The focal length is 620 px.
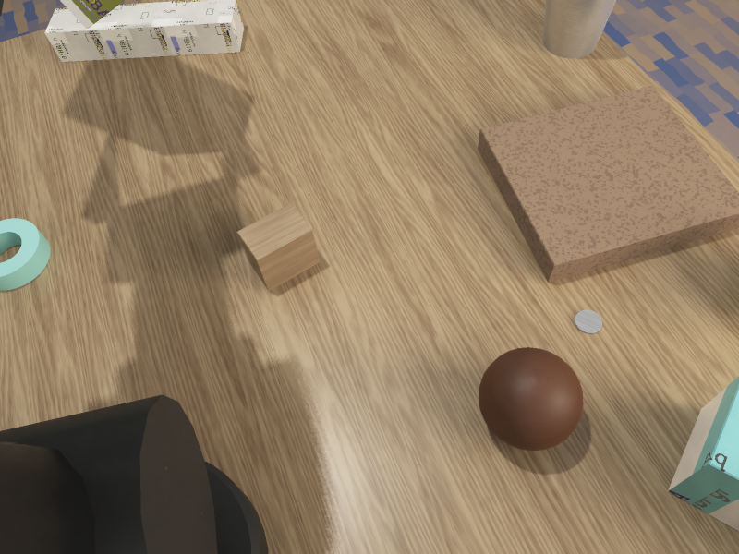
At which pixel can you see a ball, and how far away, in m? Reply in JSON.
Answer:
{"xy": [530, 399], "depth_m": 0.368}

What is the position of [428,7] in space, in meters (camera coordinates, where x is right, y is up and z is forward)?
(0.064, 0.296, 0.677)

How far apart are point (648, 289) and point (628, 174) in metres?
0.10

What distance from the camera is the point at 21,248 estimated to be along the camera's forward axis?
50.9 centimetres

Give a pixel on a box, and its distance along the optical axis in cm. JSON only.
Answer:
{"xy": [607, 182], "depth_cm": 49.9}

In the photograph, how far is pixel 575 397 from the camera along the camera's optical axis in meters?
0.38

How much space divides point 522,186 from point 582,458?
0.22 meters

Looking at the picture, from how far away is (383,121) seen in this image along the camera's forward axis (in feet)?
1.93

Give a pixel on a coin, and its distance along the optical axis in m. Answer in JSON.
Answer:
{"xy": [588, 321], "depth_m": 0.460}

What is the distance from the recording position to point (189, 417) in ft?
1.45

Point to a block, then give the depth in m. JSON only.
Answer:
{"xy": [280, 246], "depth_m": 0.461}

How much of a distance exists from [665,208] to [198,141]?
417 mm

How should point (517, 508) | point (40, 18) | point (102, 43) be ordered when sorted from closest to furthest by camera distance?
point (517, 508) < point (102, 43) < point (40, 18)

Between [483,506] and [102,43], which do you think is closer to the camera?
[483,506]

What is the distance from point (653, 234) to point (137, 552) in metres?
0.41

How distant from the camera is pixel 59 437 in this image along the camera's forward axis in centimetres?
25.5

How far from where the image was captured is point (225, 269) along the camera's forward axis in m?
0.51

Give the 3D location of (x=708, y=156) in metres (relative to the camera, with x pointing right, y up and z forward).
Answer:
(0.279, 0.099, 0.507)

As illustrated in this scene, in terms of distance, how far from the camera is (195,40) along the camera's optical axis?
0.64m

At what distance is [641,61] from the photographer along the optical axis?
186.3 cm

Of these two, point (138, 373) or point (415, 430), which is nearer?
point (415, 430)
